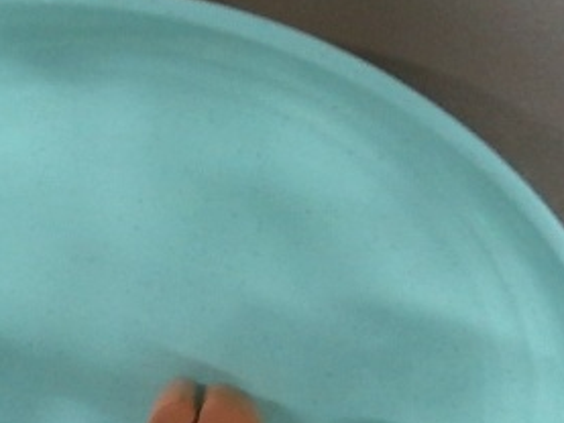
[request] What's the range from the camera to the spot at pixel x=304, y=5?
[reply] Approximately 5.3 in.
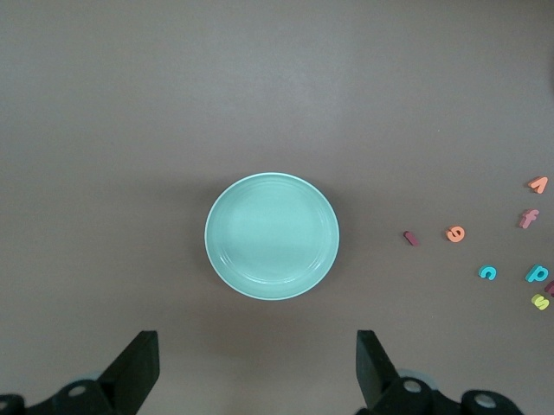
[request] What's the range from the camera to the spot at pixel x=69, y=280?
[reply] Approximately 20.9 in.
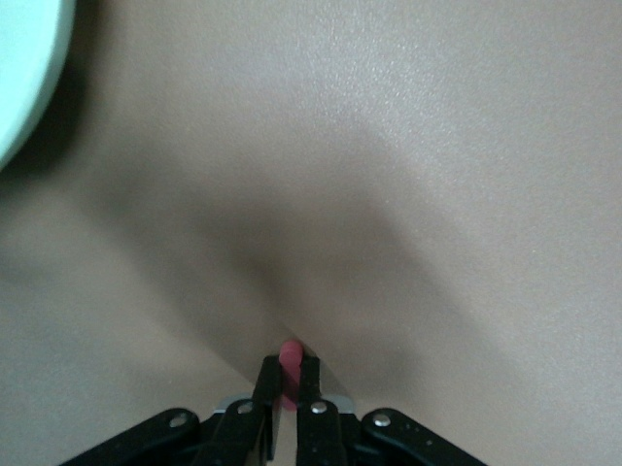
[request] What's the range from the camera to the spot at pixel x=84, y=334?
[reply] Approximately 6.2 in.
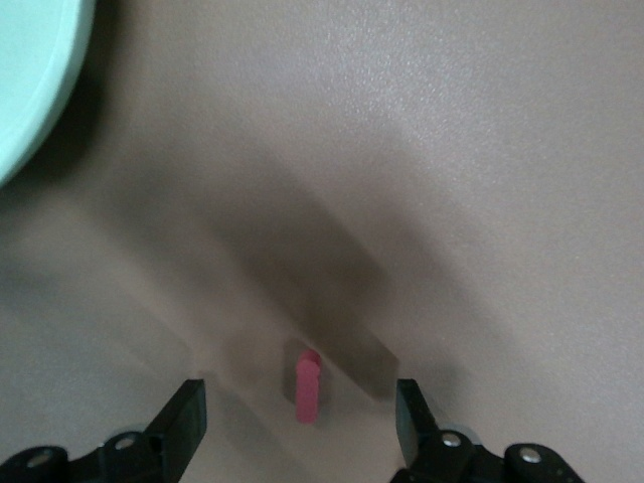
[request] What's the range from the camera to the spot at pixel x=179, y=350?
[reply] Approximately 6.2 in.
